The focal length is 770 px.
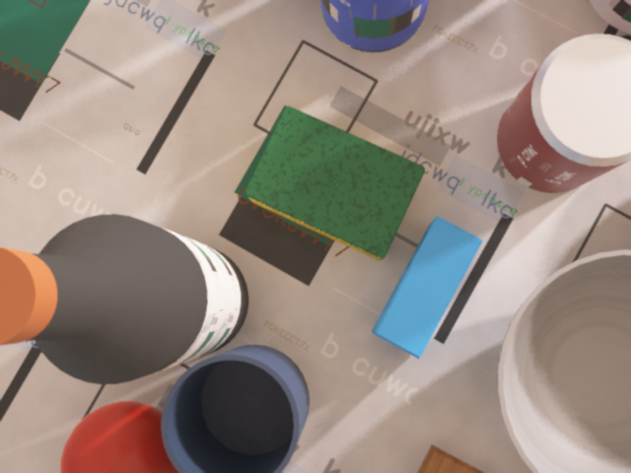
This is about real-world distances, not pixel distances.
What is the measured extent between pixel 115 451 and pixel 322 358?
147 millimetres

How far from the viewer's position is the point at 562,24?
0.532m

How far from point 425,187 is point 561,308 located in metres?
0.120

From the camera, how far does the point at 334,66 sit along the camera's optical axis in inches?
21.14

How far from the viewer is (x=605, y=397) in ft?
1.656

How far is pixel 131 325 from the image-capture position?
1.006 ft

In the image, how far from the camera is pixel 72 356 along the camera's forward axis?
0.307 metres

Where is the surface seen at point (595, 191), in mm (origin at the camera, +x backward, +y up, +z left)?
(-521, 30, -190)

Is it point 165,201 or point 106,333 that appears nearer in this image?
point 106,333

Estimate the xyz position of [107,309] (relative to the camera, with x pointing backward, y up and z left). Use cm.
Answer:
(-29.2, -2.8, 7.9)

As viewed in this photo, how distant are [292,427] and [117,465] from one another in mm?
119

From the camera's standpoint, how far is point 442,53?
534mm

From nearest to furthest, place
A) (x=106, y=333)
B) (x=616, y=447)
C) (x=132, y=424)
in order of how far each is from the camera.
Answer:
(x=106, y=333)
(x=132, y=424)
(x=616, y=447)

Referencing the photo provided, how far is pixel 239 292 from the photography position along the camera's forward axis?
1.579ft

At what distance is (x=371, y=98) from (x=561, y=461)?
10.61 inches

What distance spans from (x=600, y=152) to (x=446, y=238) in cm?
10.5

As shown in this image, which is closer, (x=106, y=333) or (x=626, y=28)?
(x=106, y=333)

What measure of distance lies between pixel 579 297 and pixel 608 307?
0.024 meters

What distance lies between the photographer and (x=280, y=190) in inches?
19.46

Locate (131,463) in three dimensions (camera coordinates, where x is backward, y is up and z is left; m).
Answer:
(-0.451, -0.133, 0.108)

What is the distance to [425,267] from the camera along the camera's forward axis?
0.472m

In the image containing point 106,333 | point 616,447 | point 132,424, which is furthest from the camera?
point 616,447

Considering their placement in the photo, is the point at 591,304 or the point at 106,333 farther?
the point at 591,304
